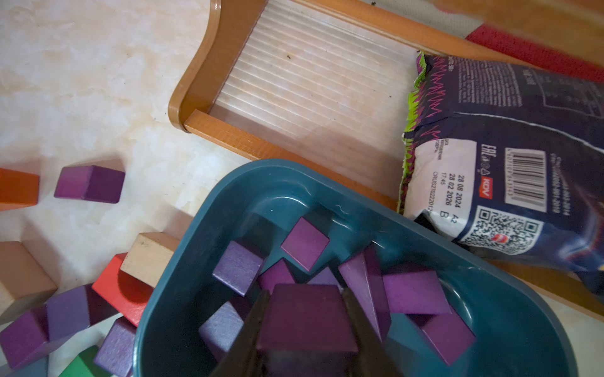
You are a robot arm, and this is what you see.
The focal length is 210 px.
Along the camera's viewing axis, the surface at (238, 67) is 23.3 cm out.
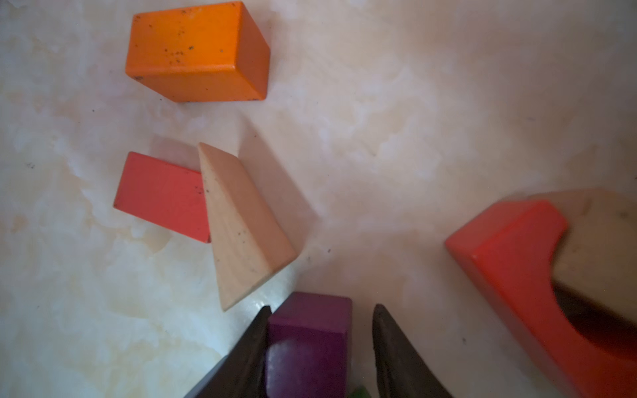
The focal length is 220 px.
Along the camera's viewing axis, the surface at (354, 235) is 10.6 cm out.
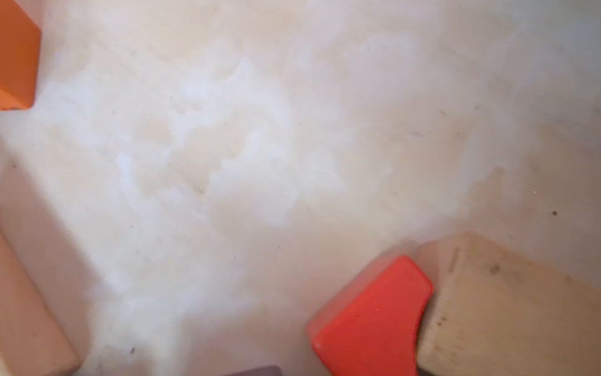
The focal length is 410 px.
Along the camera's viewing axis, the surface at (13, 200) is 11.6 cm out.
